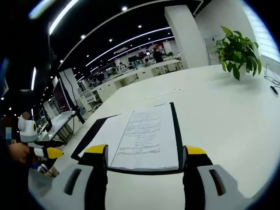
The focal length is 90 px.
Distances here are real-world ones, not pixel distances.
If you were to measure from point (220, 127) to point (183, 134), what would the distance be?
123 millimetres

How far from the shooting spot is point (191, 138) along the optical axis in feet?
0.73

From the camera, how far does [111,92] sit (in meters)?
2.67

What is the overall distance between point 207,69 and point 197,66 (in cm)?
193.6

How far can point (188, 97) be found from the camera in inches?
15.96

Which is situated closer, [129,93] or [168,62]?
[129,93]

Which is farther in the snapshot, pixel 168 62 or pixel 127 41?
pixel 127 41

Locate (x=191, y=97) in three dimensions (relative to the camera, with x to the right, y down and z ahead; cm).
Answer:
(22.9, -4.8, 40.1)

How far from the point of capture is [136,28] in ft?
10.87

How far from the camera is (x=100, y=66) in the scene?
5.32 metres

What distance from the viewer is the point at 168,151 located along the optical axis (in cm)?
20.7

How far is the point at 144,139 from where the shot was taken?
0.901 feet

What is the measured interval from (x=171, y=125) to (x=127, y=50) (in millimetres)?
6489

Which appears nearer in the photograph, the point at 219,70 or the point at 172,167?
the point at 172,167

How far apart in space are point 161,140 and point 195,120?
132mm

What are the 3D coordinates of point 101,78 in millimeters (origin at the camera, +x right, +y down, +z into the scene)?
(-2421, -1651, 4718)

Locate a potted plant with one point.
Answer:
[238, 52]

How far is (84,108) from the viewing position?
3568 mm
